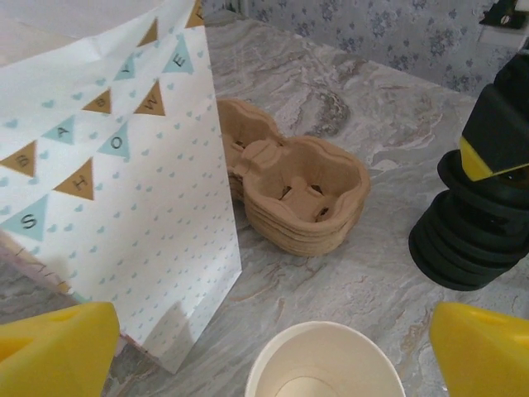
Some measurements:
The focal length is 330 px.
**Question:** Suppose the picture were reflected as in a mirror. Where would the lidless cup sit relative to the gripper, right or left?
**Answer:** left

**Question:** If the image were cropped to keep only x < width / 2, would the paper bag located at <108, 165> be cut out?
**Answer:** no

